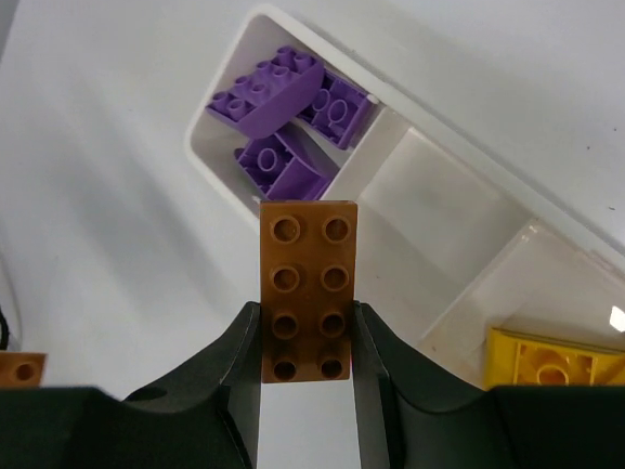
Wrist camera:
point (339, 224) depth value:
5.5 inches
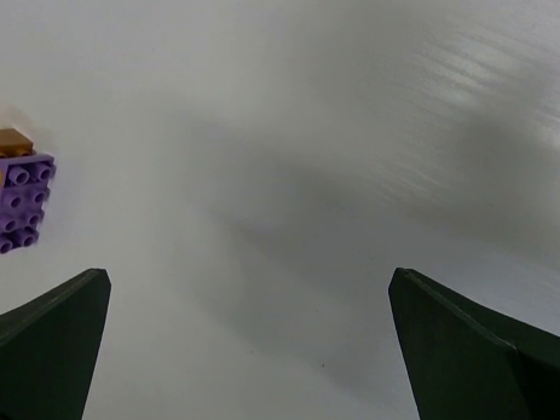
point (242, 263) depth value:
8.9 inches
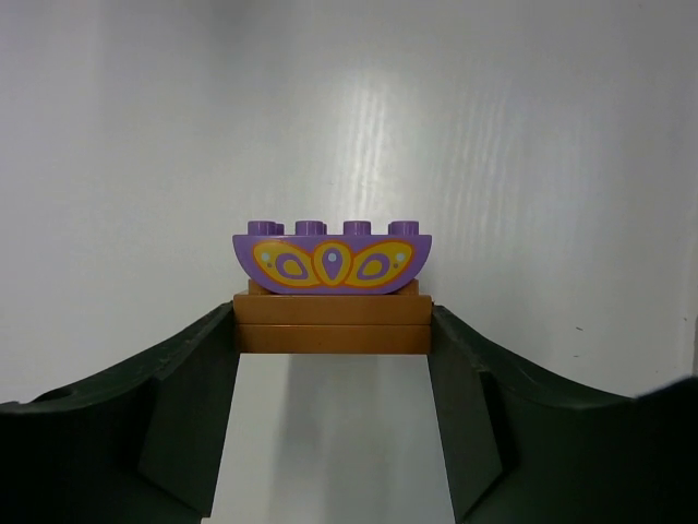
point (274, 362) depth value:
8.5 inches
